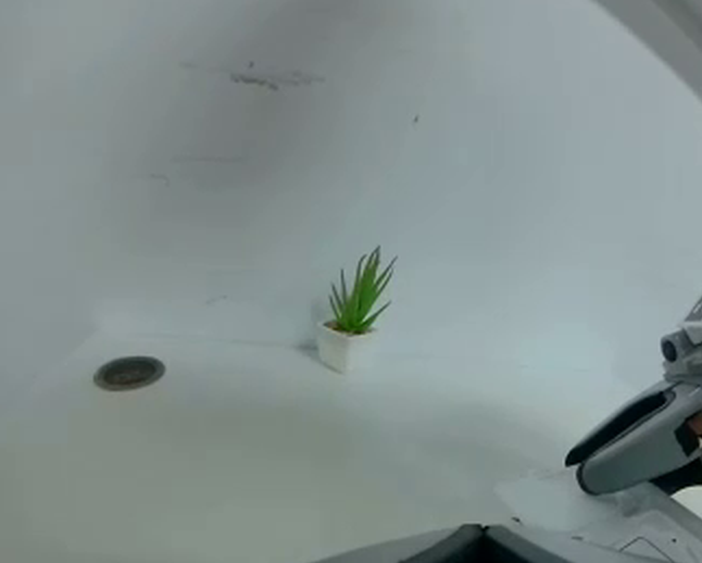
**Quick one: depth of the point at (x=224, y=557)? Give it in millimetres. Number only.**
141

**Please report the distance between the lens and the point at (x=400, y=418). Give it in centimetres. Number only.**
28.6

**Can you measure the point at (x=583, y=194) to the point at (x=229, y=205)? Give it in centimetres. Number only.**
45.3

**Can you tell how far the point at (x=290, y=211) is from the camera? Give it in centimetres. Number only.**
38.8

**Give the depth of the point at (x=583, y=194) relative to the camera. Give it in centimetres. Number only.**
40.0

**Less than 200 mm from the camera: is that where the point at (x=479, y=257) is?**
no

